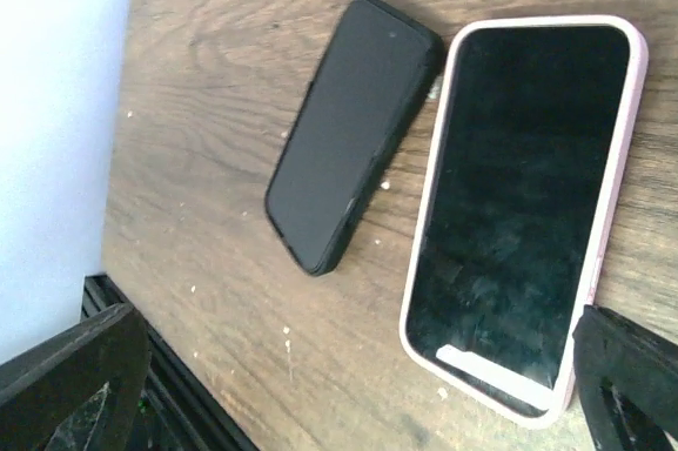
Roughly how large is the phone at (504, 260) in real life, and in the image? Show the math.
True size ≈ 15.2 cm
Opposite edges: (475, 398), (557, 16)
Size in the image = √((557 − 475)² + (398 − 16)²) = 391 px
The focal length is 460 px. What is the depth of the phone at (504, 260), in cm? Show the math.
Depth = focal length × true size ÷ size in the image = 460 × 15.2 ÷ 391 = 17.9 cm
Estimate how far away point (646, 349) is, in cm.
7.3
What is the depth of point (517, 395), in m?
0.171
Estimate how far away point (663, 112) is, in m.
0.152
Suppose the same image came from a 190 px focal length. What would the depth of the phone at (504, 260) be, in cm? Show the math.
Depth = focal length × true size ÷ size in the image = 190 × 15.2 ÷ 391 = 7.4 cm
